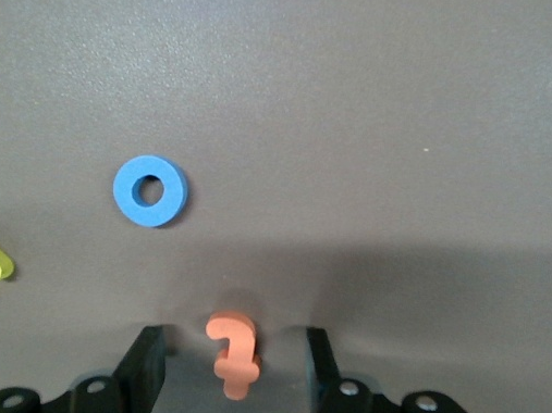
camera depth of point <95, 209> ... 156 millimetres
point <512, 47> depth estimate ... 147 millimetres
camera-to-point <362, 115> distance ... 151 millimetres
